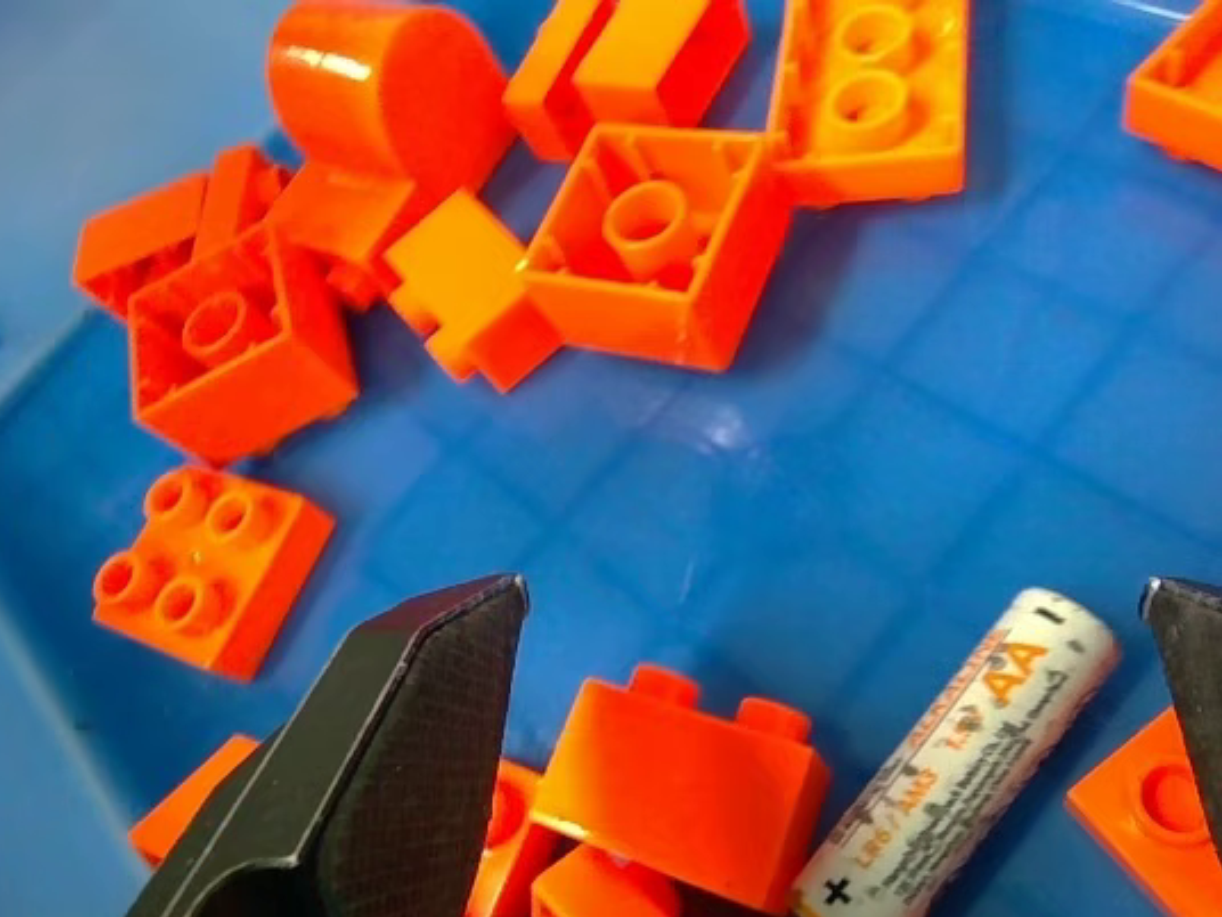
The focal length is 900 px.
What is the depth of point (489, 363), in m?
0.147
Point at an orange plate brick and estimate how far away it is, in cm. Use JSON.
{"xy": [206, 582], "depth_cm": 13.6}
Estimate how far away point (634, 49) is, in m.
0.159
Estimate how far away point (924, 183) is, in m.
0.143
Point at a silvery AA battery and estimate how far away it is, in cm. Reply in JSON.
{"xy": [1001, 712], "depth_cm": 10.0}
